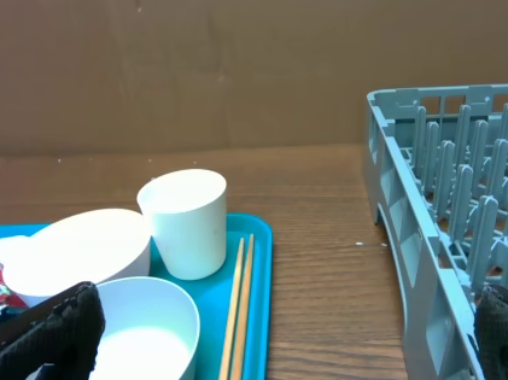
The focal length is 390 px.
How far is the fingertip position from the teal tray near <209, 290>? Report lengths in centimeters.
approx. 28.1 centimeters
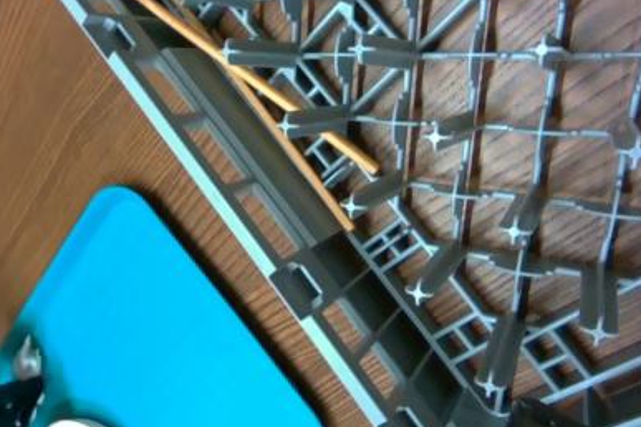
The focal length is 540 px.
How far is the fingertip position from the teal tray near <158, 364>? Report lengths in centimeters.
approx. 43.4 centimeters
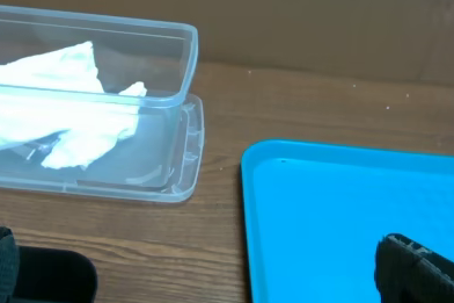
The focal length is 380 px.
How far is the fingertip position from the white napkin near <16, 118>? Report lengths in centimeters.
approx. 27.6 centimeters
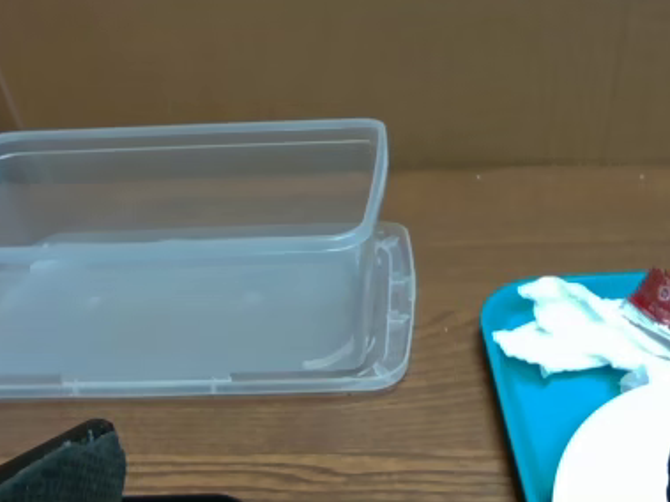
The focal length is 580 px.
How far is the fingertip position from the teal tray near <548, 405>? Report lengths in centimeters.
approx. 23.9 centimeters
